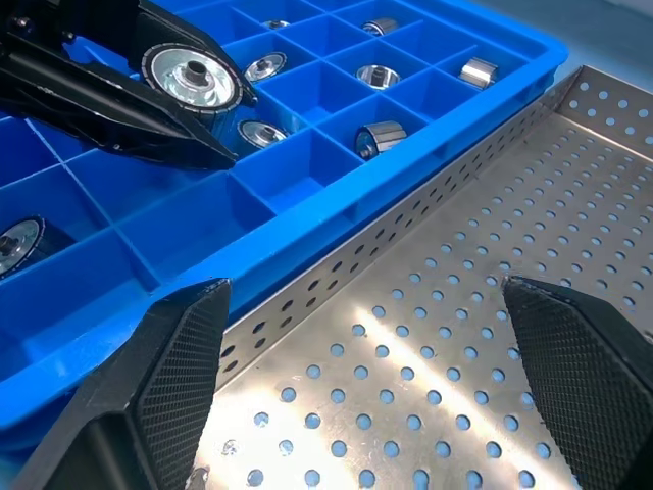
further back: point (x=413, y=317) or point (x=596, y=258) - point (x=596, y=258)
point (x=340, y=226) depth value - 7.3 inches
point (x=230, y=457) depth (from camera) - 6.4 inches
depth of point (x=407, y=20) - 13.2 inches
